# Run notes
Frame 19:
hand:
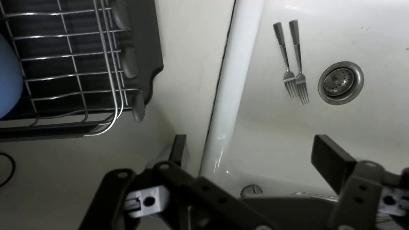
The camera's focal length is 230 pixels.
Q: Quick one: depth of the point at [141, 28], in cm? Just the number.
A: 37.7
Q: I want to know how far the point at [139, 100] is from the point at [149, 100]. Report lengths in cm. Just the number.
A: 8.4
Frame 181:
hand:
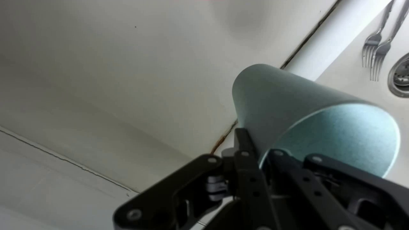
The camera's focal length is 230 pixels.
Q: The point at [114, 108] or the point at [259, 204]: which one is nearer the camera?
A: point at [259, 204]
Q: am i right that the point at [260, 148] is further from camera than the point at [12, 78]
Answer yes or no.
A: no
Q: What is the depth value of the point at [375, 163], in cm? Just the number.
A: 15.2
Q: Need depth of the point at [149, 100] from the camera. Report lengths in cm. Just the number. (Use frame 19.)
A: 40.8
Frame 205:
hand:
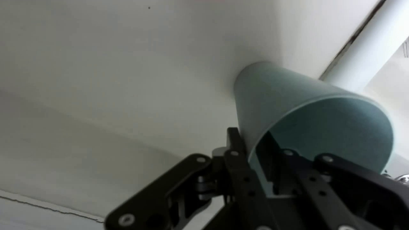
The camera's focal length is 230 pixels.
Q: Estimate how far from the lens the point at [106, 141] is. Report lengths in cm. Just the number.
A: 24.4
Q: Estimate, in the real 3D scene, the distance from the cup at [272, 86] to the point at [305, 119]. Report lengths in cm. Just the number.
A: 7.5
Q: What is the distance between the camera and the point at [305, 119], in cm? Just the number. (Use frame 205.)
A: 21.2
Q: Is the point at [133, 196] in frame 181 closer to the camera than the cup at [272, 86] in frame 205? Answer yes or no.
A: no
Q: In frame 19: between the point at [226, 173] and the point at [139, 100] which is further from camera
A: point at [226, 173]
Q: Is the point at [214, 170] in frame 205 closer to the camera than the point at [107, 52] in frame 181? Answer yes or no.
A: yes
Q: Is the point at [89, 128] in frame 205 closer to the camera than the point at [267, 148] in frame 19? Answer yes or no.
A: yes
